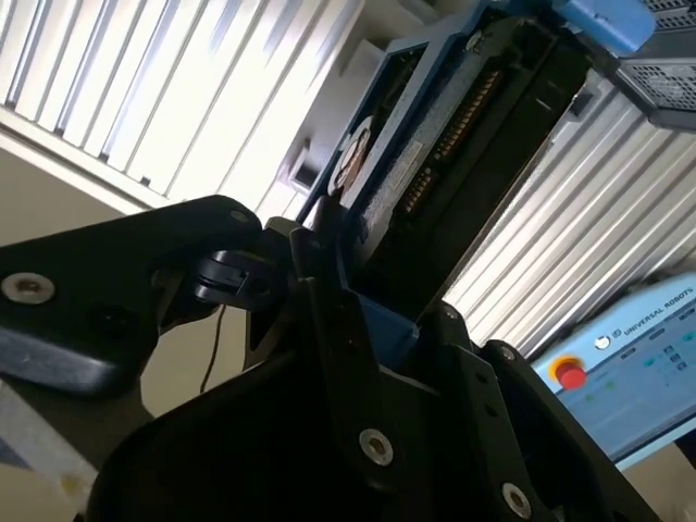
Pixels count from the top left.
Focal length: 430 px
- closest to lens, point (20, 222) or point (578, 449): point (578, 449)
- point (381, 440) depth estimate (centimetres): 6.6
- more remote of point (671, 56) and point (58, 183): point (58, 183)
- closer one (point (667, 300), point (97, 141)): point (97, 141)
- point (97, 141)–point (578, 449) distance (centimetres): 42.6
